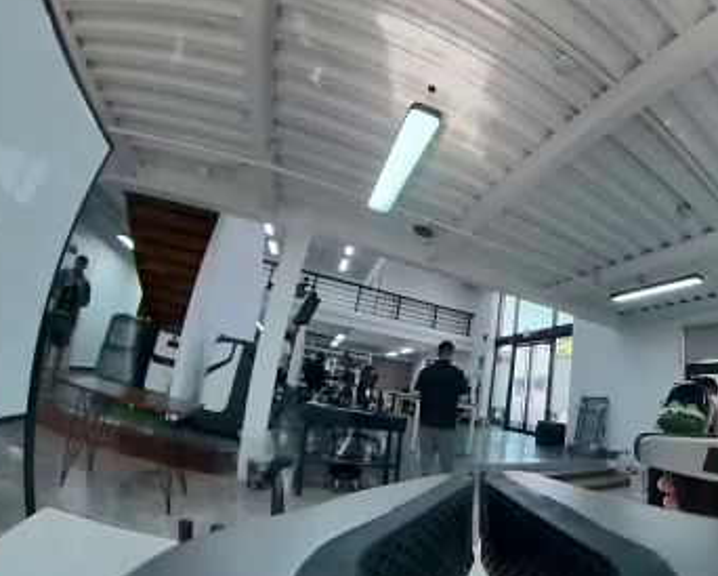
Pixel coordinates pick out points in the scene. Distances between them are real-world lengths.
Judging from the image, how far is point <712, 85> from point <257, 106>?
9.2 ft
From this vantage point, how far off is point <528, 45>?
4.3 ft
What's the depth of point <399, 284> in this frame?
18.4 ft
